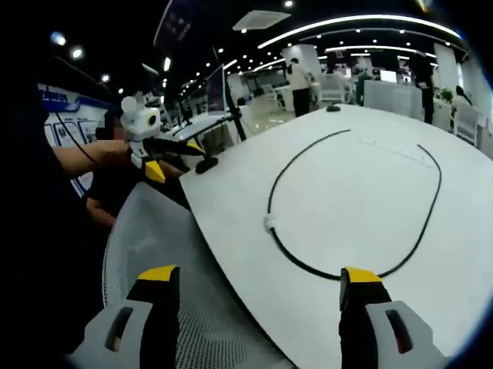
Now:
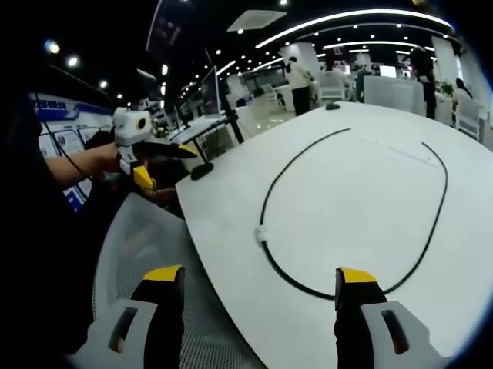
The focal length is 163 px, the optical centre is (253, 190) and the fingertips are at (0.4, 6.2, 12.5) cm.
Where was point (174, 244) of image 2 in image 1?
[183, 233]
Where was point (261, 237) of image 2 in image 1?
[269, 224]
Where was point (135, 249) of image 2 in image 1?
[145, 236]
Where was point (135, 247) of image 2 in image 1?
[145, 235]
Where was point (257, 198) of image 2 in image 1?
[263, 191]
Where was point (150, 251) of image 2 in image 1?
[160, 239]
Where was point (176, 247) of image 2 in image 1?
[184, 235]
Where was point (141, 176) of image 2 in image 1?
[153, 170]
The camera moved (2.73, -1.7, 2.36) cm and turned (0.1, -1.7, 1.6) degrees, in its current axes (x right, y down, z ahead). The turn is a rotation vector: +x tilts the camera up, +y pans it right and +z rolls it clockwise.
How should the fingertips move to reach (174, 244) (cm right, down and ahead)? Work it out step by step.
Same point in image 1: (183, 233)
Lens distortion: too large to triangulate
Estimated depth: about 30.8 cm
Right of the camera: about -17.1 cm
Down from the camera: about 11.6 cm
From the fingertips = (right, down, depth) - fingertips = (-17.1, 11.6, 30.8) - (0.4, 6.2, 12.5) = (-17.5, 5.4, 18.3) cm
Between the fingers? no
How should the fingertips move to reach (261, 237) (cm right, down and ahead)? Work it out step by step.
Same point in image 1: (269, 224)
Lens distortion: small
With the camera's turn undone = (269, 224) rotated by (-0.1, 1.7, -1.6) degrees = (275, 224)
Shift in x = 275 - 261 = 14 px
Pixels from centre = 275 - 253 = 22 px
Depth = (focal length * move right - pixels from centre * move ahead) / shift = (163 * 2.73 - 22 * 2.36) / 14 = (444.99 - 51.92) / 14 = 393.07 / 14 = 28.1 cm
Right of the camera = (x - centre x) * depth / focal length = (261 - 253) * 28.1 / 163 = 1.4 cm
Down from the camera = (y - centre y) * depth / focal length = (237 - 190) * 28.1 / 163 = 8.1 cm
From the fingertips = (right, down, depth) - fingertips = (1.4, 8.1, 28.1) - (0.4, 6.2, 12.5) = (1.0, 1.9, 15.6) cm
Between the fingers? no
